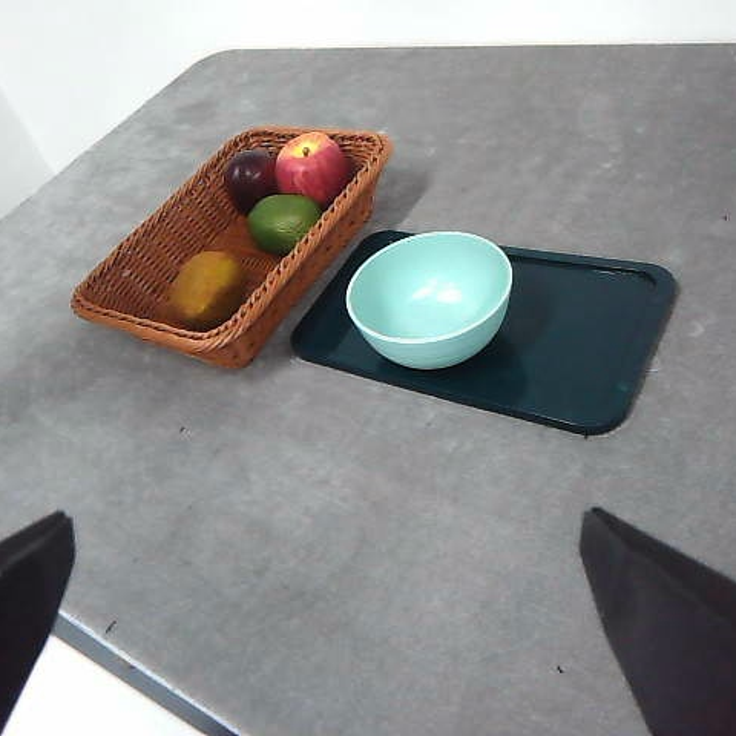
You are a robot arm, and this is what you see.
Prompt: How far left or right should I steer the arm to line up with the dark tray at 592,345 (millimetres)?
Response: right: 188

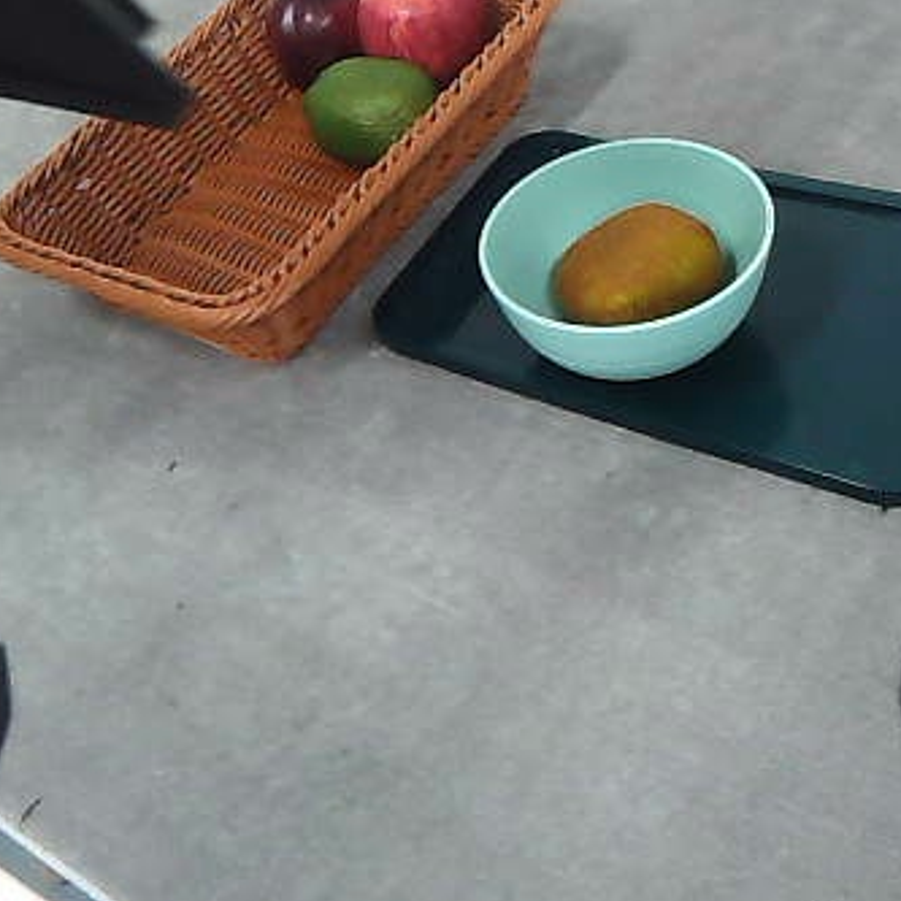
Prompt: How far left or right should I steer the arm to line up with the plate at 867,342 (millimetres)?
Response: right: 169

